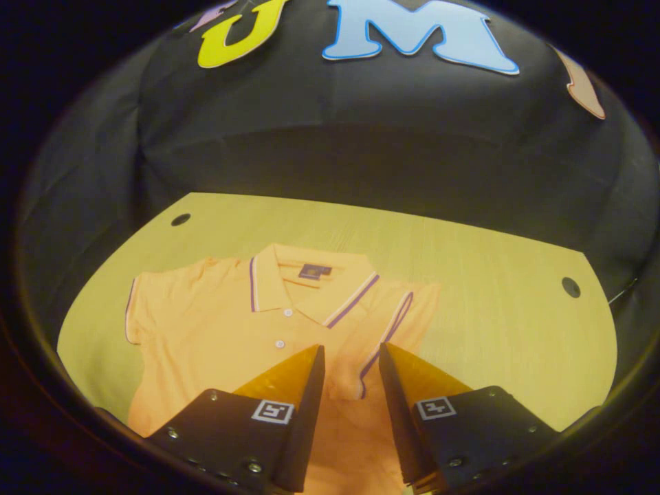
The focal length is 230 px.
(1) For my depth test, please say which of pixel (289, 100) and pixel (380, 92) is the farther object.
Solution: Pixel (289, 100)
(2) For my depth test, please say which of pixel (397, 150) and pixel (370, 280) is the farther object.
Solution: Pixel (397, 150)
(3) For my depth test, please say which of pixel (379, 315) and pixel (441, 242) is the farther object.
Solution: Pixel (441, 242)
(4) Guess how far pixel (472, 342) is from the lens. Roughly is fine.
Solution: Approx. 19 cm
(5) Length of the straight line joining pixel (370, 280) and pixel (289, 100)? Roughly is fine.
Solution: Approx. 41 cm
